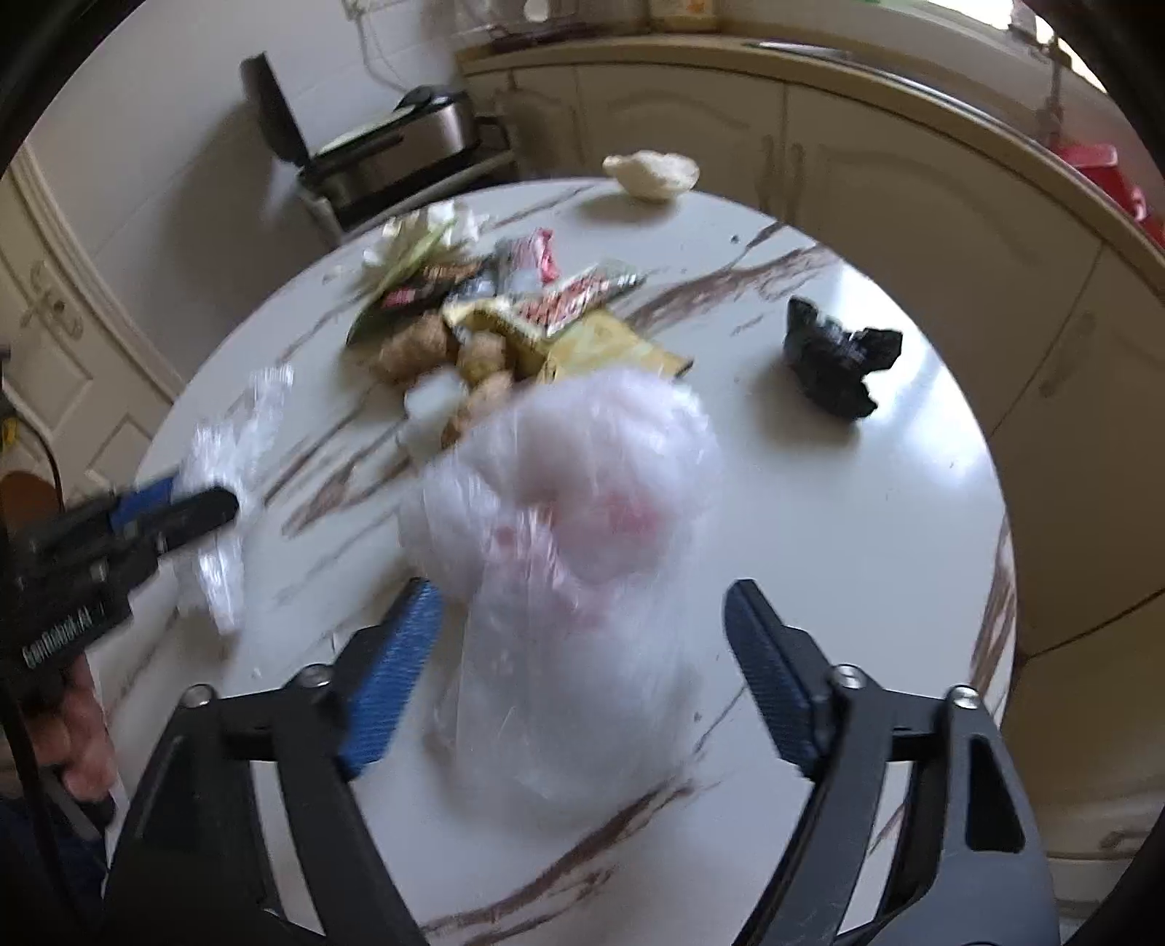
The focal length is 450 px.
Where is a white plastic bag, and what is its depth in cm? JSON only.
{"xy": [564, 520], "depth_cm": 11.8}
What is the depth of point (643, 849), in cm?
9.8
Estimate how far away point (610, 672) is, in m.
0.125
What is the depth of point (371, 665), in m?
0.078
